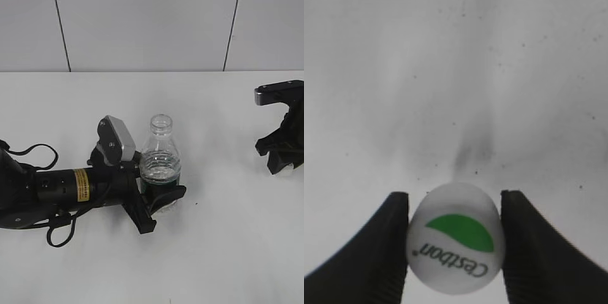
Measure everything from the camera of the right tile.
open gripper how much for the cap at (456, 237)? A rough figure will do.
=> roughly 3 cm
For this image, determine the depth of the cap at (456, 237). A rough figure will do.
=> roughly 10 cm
